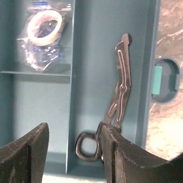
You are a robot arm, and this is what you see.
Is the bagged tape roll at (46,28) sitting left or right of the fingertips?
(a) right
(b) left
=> b
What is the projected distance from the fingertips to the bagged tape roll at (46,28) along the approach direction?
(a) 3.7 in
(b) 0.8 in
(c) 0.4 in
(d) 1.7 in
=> a
